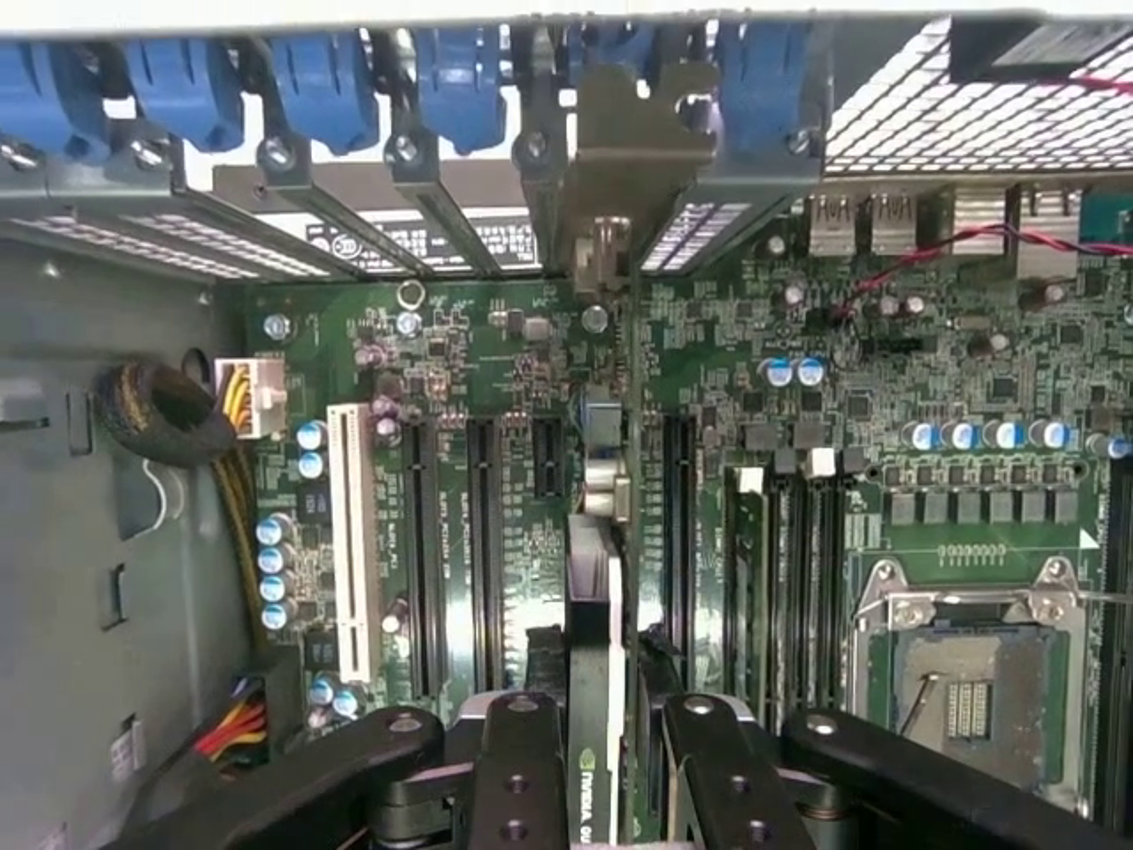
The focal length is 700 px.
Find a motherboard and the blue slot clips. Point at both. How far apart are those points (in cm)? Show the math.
Motherboard: at (992, 381), depth ~ 21.8 cm
Blue slot clips: at (461, 80), depth ~ 9.3 cm
Gap across the image ~ 15.2 cm
Depth gap = 21.8 - 9.3 = 12.5 cm
Distance = sqrt(gap across the image**2 + depth gap**2) = sqrt(15.2**2 + 12.5**2) = 19.7 cm
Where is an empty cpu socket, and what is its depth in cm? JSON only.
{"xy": [965, 682], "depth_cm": 22.5}
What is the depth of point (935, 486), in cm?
22.1
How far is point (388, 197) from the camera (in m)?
0.12
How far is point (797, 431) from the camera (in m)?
0.22
